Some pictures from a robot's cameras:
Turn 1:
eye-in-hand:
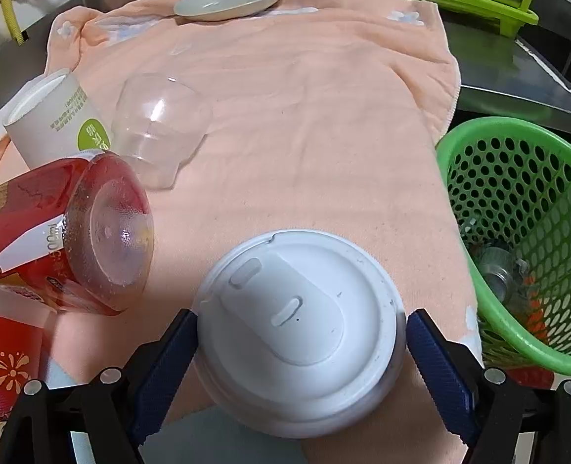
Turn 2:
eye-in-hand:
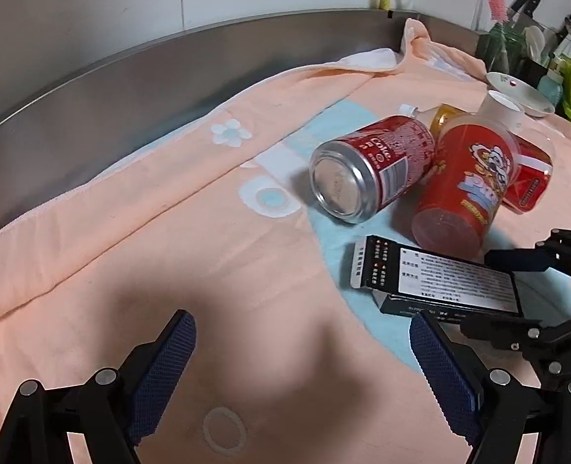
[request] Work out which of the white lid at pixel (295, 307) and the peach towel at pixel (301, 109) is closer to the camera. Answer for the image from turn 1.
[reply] The white lid
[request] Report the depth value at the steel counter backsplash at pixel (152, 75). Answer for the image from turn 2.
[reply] Approx. 246 mm
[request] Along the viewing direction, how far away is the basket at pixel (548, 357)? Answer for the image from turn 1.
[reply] Approx. 127 mm
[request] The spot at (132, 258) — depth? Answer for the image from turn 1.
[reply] Approx. 132 mm
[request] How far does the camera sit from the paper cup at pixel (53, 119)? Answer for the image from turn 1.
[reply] Approx. 120 mm
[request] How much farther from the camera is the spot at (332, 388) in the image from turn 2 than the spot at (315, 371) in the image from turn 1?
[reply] 56 mm
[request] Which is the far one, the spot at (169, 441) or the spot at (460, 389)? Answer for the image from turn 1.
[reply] The spot at (169, 441)
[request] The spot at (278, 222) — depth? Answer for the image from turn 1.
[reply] Approx. 155 mm
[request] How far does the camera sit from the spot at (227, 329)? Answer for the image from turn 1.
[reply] Approx. 111 mm
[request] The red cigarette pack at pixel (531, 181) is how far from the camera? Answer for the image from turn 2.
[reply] Approx. 222 mm
